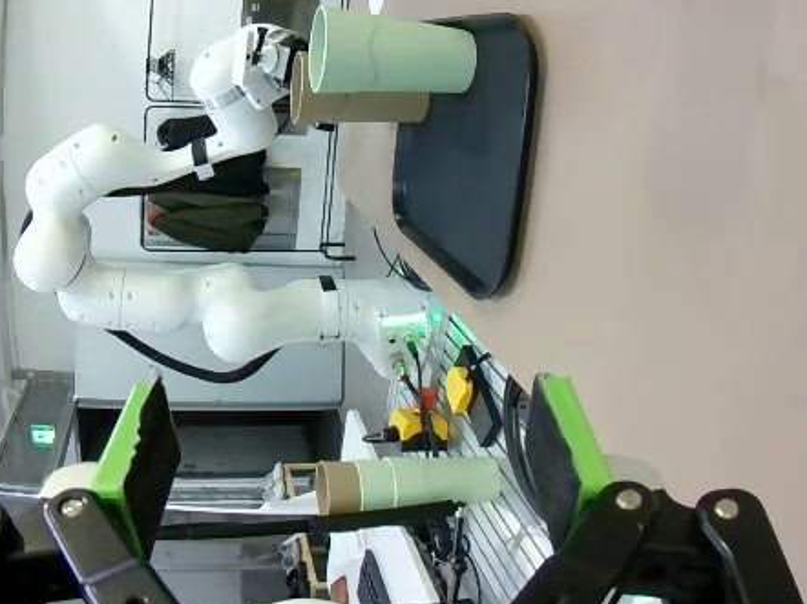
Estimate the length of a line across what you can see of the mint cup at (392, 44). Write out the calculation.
Real size: about 6.9 cm
Opposite edges: (392, 19), (392, 90)
Apparent size = 90 - 19 = 71 px
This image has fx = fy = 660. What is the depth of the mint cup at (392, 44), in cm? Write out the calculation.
Distance from the camera = focal length * real size / apparent size = 660 * 6.9 / 71 = 64.1 cm
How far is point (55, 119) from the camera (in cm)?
384.0
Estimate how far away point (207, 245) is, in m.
4.434
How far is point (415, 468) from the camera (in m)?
0.840
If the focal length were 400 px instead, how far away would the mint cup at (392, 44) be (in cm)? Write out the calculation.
Distance from the camera = focal length * real size / apparent size = 400 * 6.9 / 71 = 38.9 cm
